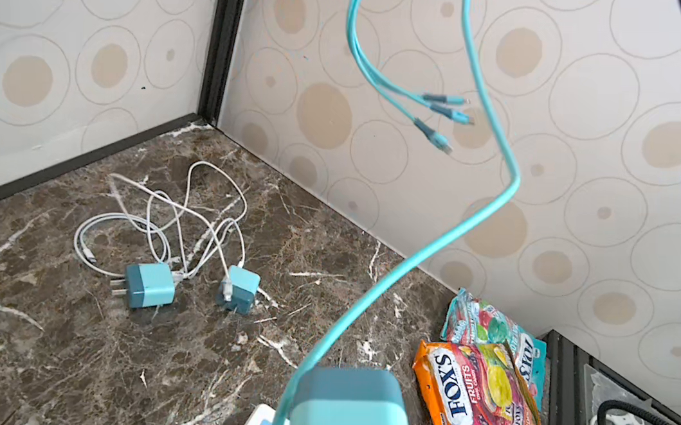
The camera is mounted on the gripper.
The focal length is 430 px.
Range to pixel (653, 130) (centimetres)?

57 centimetres

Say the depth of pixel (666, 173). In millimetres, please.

578 millimetres

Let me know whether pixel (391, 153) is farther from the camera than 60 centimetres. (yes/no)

yes

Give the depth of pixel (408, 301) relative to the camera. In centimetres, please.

64 centimetres

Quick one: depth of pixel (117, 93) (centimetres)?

65 centimetres

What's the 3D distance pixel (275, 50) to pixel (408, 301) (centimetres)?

45 centimetres

